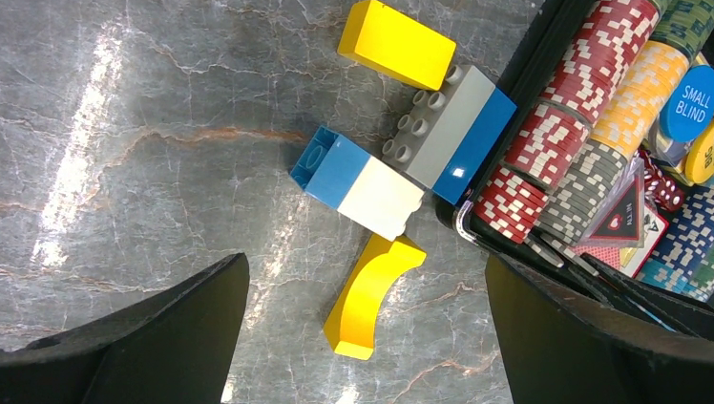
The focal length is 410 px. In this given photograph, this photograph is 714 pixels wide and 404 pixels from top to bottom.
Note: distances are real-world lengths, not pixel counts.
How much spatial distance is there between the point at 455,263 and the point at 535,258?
53 millimetres

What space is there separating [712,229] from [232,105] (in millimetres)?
356

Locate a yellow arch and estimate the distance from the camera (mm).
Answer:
(369, 295), 253 mm

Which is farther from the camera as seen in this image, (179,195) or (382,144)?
(382,144)

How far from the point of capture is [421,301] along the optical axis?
28.2 centimetres

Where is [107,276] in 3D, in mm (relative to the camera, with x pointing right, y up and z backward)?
(-121, -36, -204)

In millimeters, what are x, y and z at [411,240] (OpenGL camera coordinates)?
(35, -24, -263)

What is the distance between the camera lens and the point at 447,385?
1.043ft

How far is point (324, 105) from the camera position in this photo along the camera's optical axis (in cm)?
21.7

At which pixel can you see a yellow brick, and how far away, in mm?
(397,44), 195 mm

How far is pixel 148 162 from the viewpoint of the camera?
0.195 metres

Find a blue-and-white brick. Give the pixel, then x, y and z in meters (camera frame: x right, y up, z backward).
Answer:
[356, 180], at (0.000, 0.010, -0.201)

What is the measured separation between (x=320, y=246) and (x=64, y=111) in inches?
5.35

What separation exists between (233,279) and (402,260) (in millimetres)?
126

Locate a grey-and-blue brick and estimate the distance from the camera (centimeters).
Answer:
[452, 134], 21.3 centimeters

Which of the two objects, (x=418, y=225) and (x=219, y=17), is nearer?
(x=219, y=17)

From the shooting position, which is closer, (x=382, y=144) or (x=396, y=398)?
(x=382, y=144)

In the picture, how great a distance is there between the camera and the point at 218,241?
21.8 centimetres

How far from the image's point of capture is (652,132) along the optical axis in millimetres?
270

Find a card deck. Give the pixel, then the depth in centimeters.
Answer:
(650, 238), 30.9 centimeters

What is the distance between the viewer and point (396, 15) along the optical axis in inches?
7.49

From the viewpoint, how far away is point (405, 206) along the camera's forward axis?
21.6cm
